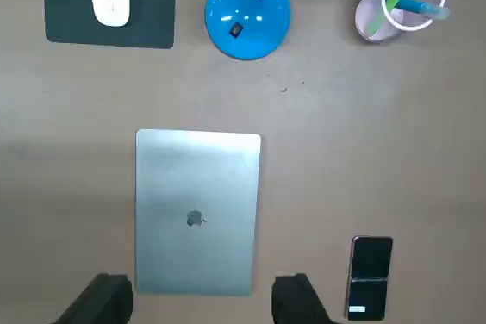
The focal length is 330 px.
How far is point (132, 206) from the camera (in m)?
0.593
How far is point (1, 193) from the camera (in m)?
0.582
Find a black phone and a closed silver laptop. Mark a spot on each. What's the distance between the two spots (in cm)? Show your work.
Black phone: at (371, 276), depth ≈ 62.5 cm
Closed silver laptop: at (197, 212), depth ≈ 59.7 cm
Gap across the image ≈ 34.8 cm
Depth gap = 62.5 - 59.7 = 2.8 cm
Total distance = √(gap across the image² + depth gap²) = √(34.8² + 2.8²) = 34.9 cm
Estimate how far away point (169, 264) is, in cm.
61.2
